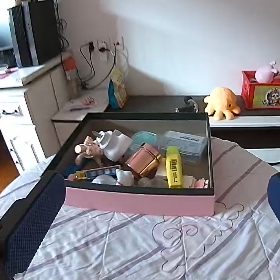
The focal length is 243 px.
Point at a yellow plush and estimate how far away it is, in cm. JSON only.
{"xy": [221, 102], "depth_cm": 122.5}
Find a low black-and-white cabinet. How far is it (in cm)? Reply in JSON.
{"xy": [264, 120], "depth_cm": 118.9}
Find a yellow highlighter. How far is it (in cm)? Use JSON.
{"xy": [174, 167], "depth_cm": 38.7}
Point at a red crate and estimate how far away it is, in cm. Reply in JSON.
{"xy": [271, 92], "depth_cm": 125.4}
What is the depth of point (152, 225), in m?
0.330
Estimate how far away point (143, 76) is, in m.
1.521
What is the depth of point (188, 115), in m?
0.529
